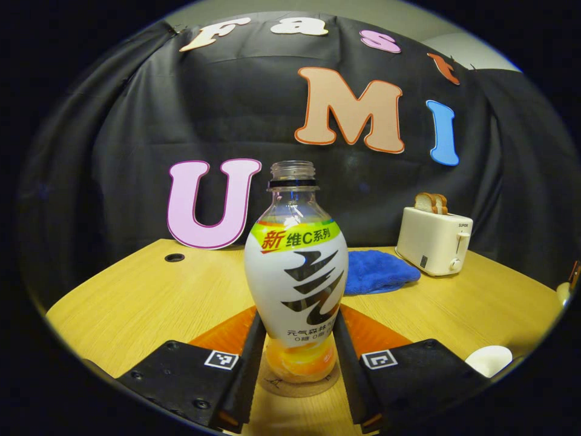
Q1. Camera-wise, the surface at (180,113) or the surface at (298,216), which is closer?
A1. surface at (298,216)

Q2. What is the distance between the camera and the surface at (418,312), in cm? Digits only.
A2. 23.0

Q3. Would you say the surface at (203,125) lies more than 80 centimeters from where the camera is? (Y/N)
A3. N

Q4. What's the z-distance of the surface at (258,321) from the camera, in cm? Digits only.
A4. 10.1

